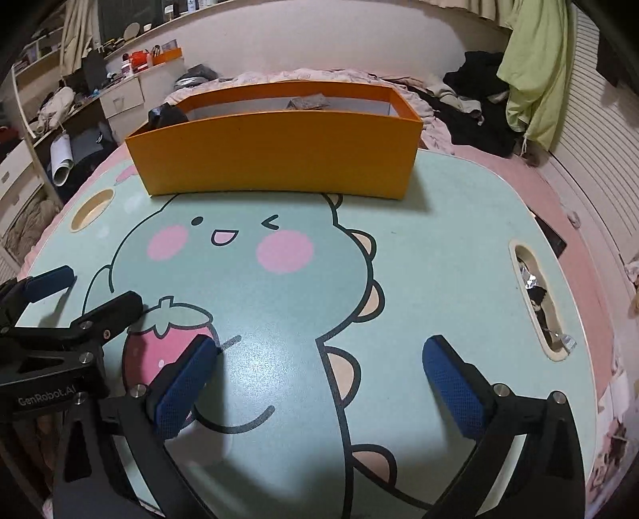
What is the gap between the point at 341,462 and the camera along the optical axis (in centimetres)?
8.2

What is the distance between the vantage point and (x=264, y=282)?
13.7cm

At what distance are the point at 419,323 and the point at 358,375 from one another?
0.044 m

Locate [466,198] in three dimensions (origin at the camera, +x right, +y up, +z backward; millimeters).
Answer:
(133, 66, -186)

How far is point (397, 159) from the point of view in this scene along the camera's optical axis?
0.149 m

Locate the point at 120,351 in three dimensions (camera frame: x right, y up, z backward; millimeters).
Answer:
(-118, -48, -106)

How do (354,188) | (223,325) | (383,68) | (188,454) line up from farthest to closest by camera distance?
(383,68), (354,188), (223,325), (188,454)

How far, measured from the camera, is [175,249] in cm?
15.4

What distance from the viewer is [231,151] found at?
6.03 inches

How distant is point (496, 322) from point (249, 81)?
819 mm

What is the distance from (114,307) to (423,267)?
18.0 cm

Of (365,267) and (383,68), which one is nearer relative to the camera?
(365,267)

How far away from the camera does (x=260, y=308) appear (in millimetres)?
127

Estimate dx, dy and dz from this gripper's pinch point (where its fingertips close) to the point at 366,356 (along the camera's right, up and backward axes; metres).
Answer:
(0.022, -0.004, 0.017)

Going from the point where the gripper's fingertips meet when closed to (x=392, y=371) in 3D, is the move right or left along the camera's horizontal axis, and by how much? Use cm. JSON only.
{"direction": "right", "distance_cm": 3.4}

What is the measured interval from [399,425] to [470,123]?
106.4 cm

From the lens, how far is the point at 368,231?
160 millimetres

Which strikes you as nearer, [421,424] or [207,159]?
[421,424]

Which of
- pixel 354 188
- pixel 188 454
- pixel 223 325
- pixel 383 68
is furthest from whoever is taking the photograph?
pixel 383 68

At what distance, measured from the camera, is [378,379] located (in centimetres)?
10.5

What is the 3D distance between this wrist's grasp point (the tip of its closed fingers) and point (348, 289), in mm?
31

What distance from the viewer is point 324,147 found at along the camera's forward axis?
0.147m

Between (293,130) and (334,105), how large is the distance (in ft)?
0.399

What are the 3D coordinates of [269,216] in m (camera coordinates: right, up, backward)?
(-0.035, 0.038, -0.170)

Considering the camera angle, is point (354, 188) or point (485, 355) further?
point (354, 188)

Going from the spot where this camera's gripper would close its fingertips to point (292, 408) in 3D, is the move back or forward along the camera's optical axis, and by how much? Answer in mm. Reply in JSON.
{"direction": "back", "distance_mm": 32}

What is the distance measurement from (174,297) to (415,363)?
14.0cm
